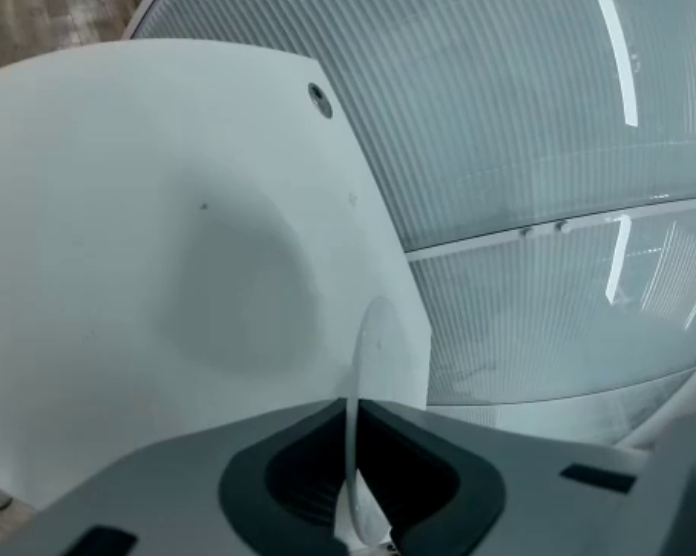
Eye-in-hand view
Operator: Which one is closer up, point (x=525, y=397) or point (x=500, y=342)?
Robot: Point (x=500, y=342).
Operator: Please verify whether the lens is less than 20 in from point (x=512, y=412).
Robot: No.
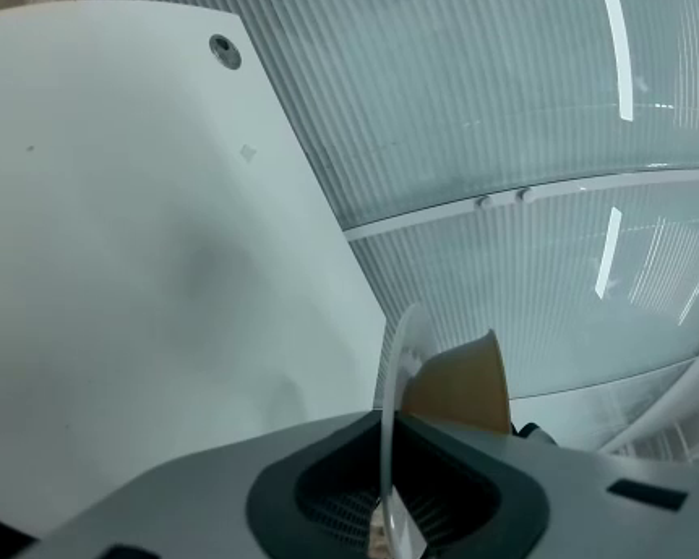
Operator: Which one is closer up, point (x=503, y=109) or point (x=500, y=154)?
Robot: Point (x=503, y=109).
Operator: Please verify whether the lens is less than 10 in from point (x=425, y=287).
Robot: No.
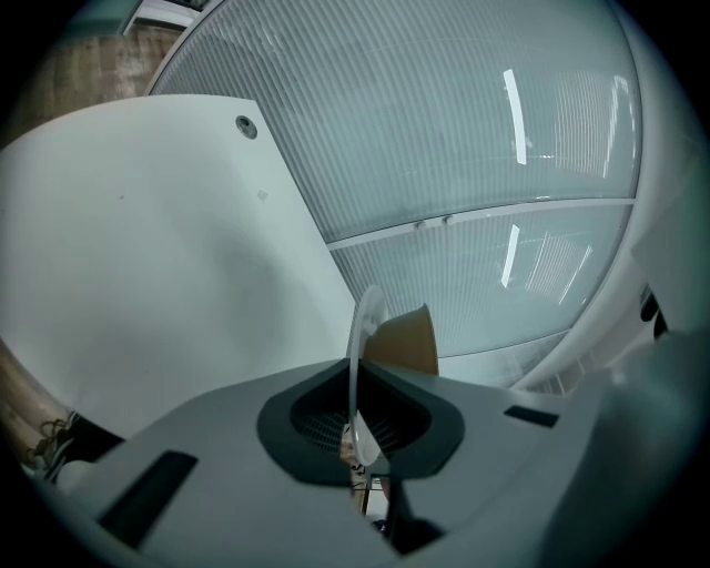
Operator: Which one is closer up, point (x=495, y=251) or point (x=210, y=301)?
Robot: Point (x=210, y=301).
Operator: Please verify whether the lens is less than 25 in from point (x=249, y=244).
Robot: Yes.
